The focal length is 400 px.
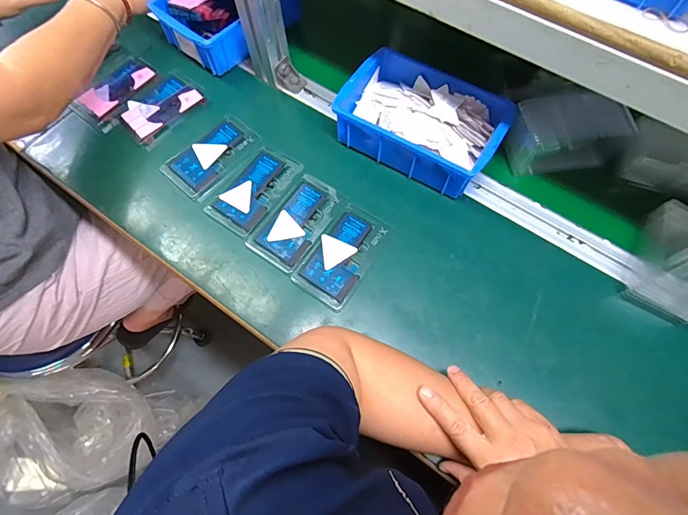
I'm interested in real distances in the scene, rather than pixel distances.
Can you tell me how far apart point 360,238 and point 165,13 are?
42.4cm

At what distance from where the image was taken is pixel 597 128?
497mm

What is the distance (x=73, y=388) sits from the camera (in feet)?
2.84

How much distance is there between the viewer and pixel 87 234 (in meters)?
0.64

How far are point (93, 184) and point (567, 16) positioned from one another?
22.45 inches

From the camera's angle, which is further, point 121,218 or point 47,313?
point 47,313

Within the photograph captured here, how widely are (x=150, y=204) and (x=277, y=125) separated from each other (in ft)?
0.66

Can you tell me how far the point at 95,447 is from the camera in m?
0.84

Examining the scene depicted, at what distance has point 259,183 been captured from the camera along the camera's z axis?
1.711ft

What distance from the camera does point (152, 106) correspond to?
56.8cm

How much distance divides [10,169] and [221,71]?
0.32 meters

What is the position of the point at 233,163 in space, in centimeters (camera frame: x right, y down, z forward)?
(-14.8, -12.7, 53.4)

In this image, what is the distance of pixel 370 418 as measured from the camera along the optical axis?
36.2 cm

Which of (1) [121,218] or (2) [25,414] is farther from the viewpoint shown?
(2) [25,414]

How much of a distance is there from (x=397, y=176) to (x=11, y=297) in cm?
56.6

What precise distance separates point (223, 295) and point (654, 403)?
0.48 metres

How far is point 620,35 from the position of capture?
1.027ft

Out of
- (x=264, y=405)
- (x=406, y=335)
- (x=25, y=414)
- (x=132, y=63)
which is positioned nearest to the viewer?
(x=264, y=405)

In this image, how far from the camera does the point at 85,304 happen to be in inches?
25.25

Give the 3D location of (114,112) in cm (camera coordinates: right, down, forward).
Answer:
(-32.6, -20.7, 56.6)

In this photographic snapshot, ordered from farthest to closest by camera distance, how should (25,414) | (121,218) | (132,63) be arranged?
(25,414) → (132,63) → (121,218)

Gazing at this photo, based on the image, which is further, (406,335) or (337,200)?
(337,200)

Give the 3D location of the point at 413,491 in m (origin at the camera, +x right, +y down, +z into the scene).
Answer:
(0.046, 0.157, 0.266)
